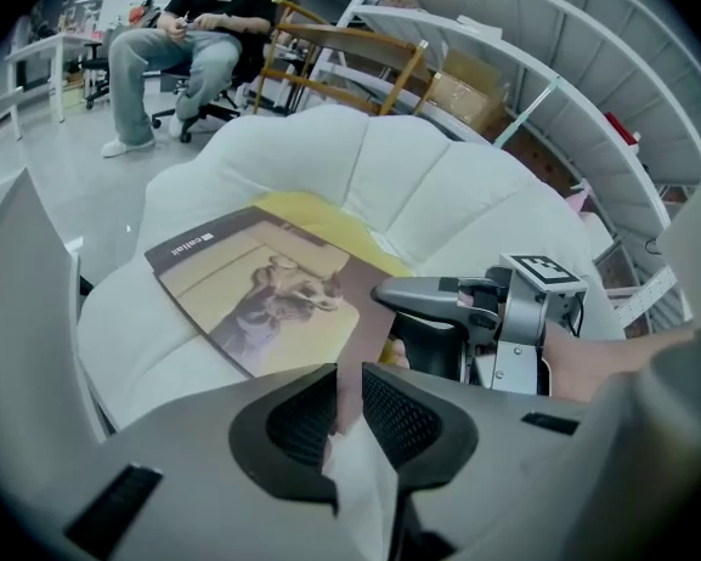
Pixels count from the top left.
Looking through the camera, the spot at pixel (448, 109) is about 48.7 centimetres away.
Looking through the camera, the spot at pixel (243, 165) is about 27.3 centimetres away.
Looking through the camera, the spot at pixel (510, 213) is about 26.3 centimetres away.
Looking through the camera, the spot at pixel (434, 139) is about 36.4 centimetres away.
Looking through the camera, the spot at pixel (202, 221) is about 22.0 centimetres away.
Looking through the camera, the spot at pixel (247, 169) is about 27.8 centimetres away.
